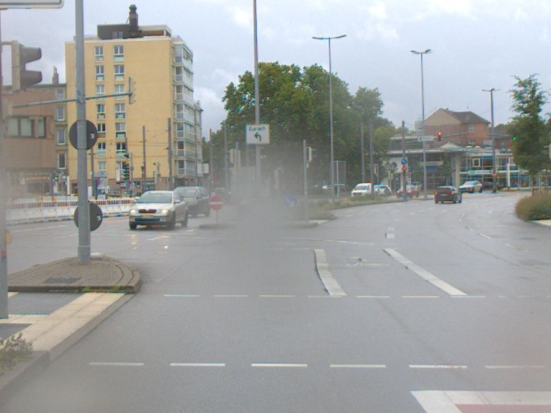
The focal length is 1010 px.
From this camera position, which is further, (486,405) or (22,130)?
(22,130)

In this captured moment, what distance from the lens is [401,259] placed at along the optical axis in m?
22.3

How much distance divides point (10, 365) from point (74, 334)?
7.60ft

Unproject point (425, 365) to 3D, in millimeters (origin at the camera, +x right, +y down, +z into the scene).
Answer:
(1335, 1359, 9059)

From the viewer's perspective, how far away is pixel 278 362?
904 cm

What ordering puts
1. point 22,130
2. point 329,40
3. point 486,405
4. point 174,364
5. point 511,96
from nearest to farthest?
point 486,405, point 174,364, point 511,96, point 22,130, point 329,40

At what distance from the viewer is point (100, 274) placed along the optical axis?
17.1m

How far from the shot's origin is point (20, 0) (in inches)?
465

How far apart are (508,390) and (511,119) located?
46504 millimetres

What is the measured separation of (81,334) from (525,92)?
44.5 m

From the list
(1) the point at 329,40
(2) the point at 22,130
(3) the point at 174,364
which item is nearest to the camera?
(3) the point at 174,364

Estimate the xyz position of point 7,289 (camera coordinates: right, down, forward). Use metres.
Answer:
(-4.02, 1.18, 14.96)

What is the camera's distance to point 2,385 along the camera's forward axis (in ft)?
23.9

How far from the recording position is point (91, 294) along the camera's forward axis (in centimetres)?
1467

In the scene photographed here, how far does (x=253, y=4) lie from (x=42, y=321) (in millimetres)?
30118

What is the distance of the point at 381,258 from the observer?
22.4 m

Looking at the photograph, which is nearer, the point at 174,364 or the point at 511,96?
the point at 174,364

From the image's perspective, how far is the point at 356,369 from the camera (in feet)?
28.8

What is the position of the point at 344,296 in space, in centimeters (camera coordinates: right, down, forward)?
(102, 126, 1486)

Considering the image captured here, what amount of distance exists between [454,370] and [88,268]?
11.0 meters

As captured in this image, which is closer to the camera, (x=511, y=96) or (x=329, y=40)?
(x=511, y=96)

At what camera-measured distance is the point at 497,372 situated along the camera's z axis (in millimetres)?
8655

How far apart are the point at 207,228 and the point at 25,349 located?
30.9 meters
